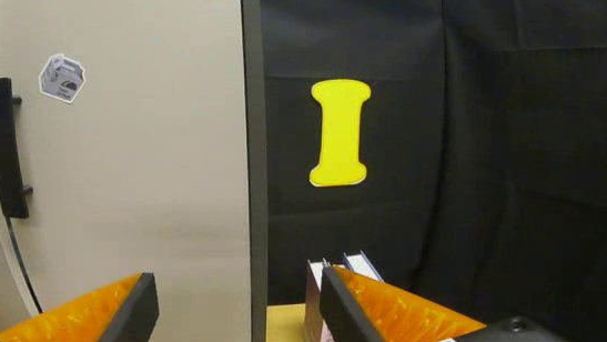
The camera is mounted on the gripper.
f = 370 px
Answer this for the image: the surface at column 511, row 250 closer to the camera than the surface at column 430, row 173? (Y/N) Y
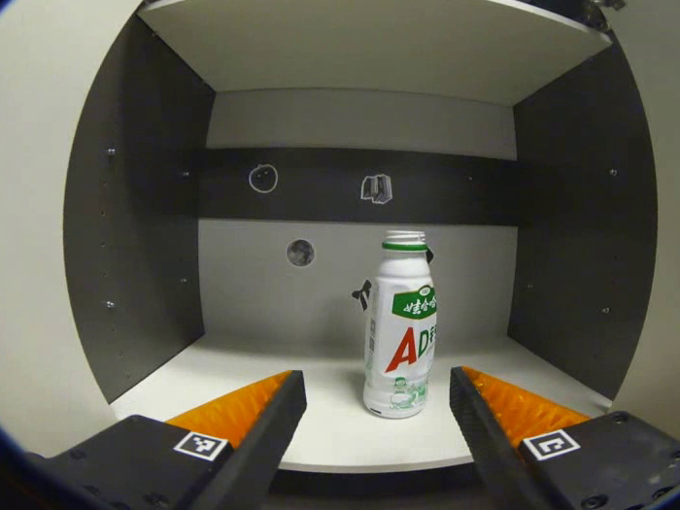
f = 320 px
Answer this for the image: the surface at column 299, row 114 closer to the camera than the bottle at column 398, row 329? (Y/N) N
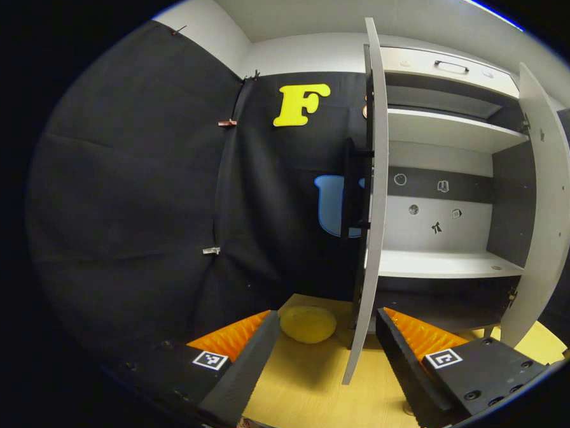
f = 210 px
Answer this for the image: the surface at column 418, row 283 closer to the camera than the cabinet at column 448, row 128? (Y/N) N
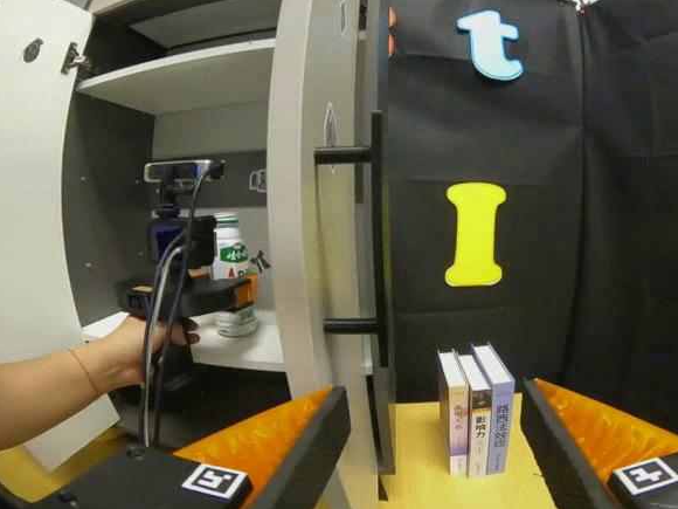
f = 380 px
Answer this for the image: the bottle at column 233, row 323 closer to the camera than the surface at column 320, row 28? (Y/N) N
